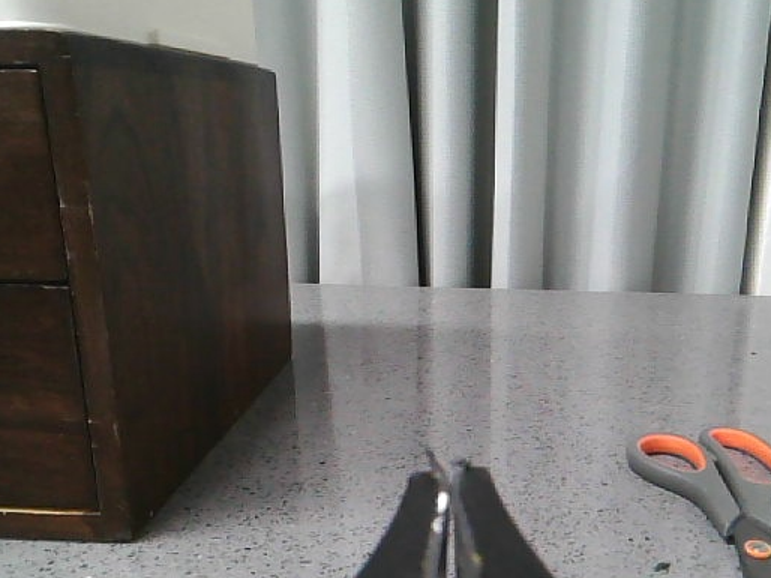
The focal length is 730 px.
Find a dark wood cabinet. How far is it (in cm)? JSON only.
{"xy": [173, 266], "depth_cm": 34.6}
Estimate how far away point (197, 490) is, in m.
0.361
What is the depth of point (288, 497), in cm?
35.5
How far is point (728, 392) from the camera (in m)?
0.492
